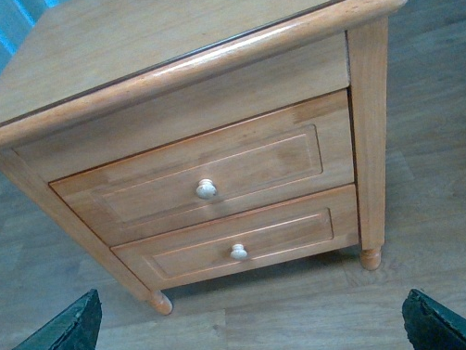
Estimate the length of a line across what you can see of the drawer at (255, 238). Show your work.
Real size: about 36.5 cm
Opposite edges: (133, 270), (356, 213)
Apparent size = sqrt((356 - 133)^2 + (270 - 213)^2) = 230 px
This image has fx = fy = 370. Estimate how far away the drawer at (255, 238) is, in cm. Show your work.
Depth = focal length * real size / apparent size = 370 * 36.5 / 230 = 58.7 cm
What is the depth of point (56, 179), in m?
0.459
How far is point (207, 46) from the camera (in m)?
0.342
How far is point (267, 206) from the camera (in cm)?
51.5
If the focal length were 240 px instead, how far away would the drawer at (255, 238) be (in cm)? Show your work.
Depth = focal length * real size / apparent size = 240 * 36.5 / 230 = 38.1 cm
